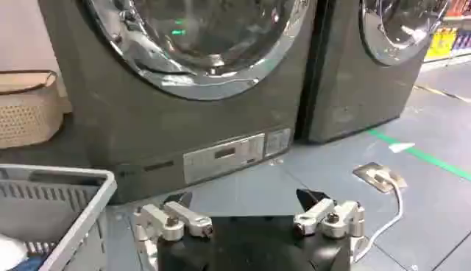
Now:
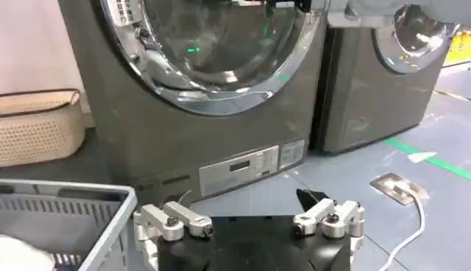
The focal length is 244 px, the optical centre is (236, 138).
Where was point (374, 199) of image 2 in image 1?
[356, 187]
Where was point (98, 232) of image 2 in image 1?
[73, 218]
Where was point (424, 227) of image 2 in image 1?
[402, 213]
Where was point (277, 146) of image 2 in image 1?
[263, 134]
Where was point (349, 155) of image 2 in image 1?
[333, 145]
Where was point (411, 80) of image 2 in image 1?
[395, 73]
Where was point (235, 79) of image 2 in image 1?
[222, 63]
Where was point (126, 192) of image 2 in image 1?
[105, 176]
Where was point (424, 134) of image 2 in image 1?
[404, 126]
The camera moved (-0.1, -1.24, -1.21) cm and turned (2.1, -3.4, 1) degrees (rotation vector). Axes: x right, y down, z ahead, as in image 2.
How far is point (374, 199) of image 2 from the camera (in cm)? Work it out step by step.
In image 1: (356, 187)
Lens distortion: small
Corrected for the turn = (356, 187) rotated by (-2.1, 3.4, -1) degrees = (377, 196)
Shift in x = 377 - 374 = 3 px, too small to triangulate
Depth ≈ 76.1 cm
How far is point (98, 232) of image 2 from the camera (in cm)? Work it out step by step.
In image 1: (73, 218)
Lens distortion: small
Corrected for the turn = (73, 218) rotated by (-2.1, 3.4, -1) degrees = (93, 228)
Shift in x = 93 - 98 = -5 px, too small to triangulate
Depth ≈ 50.5 cm
